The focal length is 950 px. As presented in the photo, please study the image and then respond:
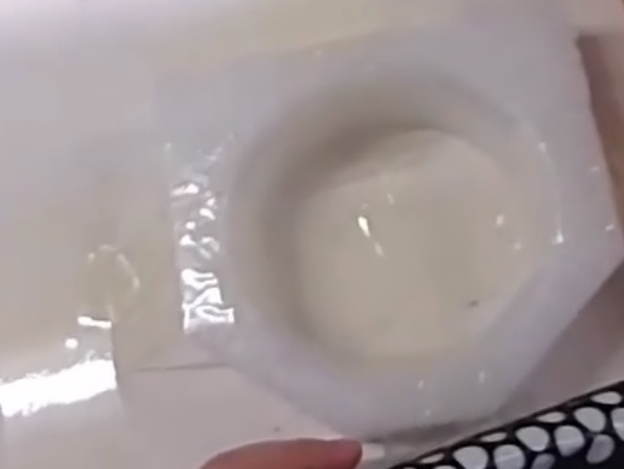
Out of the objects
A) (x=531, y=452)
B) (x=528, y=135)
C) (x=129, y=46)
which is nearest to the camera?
(x=531, y=452)

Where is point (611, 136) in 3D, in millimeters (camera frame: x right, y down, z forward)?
(113, -37, 351)

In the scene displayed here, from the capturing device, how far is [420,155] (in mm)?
353

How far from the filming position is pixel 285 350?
30.8 centimetres

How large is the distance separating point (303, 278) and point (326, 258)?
11mm

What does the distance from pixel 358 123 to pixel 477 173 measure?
48mm

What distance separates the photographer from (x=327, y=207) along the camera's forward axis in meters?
0.353

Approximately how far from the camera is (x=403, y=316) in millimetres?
343

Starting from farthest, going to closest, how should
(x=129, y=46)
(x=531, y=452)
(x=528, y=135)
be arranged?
(x=129, y=46)
(x=528, y=135)
(x=531, y=452)

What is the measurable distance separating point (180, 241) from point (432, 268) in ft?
0.303

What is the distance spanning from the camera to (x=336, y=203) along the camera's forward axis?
1.160ft

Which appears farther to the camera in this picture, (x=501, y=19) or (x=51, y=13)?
(x=51, y=13)

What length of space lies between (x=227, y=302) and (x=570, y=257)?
113mm

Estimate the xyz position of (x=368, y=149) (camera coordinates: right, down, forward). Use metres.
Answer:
(0.021, -0.032, 0.353)

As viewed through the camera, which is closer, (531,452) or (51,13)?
(531,452)

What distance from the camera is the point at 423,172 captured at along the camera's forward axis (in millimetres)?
353

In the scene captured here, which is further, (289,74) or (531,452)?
(289,74)

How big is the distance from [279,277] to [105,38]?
0.129 metres

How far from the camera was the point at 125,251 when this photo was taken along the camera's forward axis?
1.180 ft

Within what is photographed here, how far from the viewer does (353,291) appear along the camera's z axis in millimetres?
347

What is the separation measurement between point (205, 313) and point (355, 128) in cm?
8.8

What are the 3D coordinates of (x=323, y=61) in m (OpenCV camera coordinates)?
(0.004, -0.061, 0.334)

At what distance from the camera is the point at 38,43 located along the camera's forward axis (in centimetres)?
39.5
